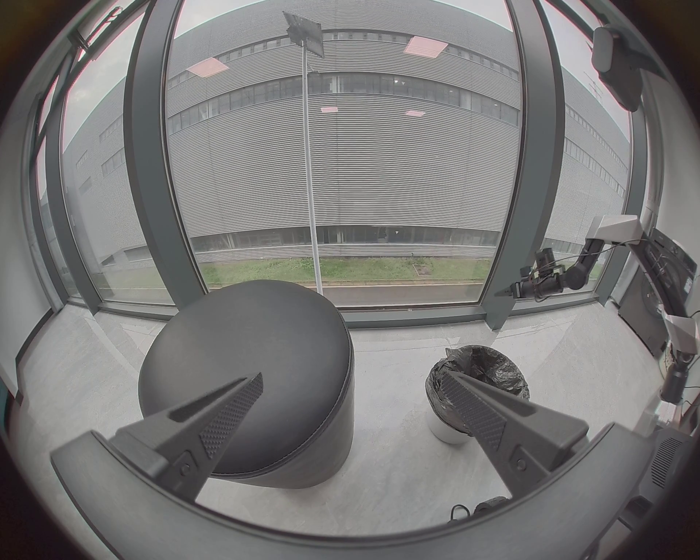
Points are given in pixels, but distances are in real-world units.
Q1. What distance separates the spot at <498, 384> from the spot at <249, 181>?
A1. 100.4 centimeters

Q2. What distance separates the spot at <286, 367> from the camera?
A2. 19.7 centimeters

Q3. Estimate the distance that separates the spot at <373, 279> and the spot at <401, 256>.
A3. 15.6 centimeters

